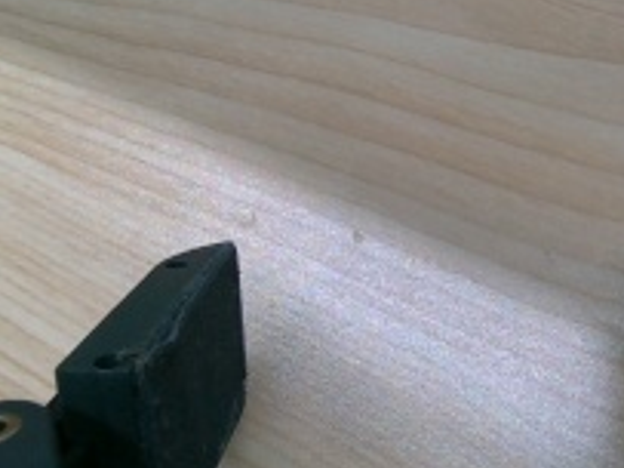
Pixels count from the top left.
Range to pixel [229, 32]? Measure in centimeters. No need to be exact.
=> 15
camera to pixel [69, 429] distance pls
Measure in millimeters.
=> 68
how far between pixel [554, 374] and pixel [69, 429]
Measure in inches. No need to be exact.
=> 3
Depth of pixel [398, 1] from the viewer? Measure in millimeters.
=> 148
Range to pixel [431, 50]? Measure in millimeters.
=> 140
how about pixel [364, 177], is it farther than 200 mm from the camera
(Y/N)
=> N
